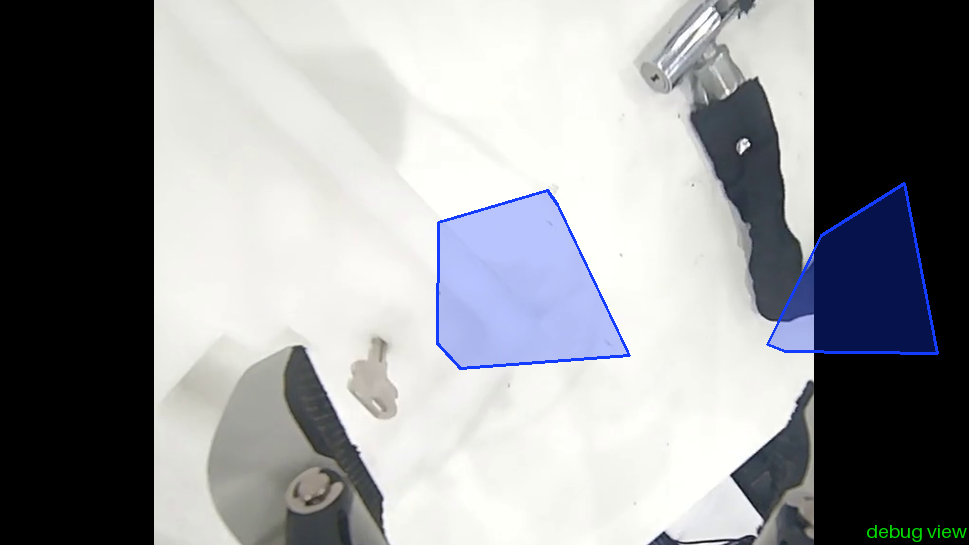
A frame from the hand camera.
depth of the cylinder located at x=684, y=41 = 0.203 m.
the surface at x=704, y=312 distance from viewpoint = 0.253 m.
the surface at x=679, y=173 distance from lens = 0.232 m.
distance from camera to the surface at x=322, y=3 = 0.195 m.
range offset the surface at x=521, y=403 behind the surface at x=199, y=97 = 0.087 m.
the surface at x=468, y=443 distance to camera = 0.246 m.
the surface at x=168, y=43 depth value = 0.154 m.
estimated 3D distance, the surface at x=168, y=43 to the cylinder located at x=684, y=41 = 0.186 m.
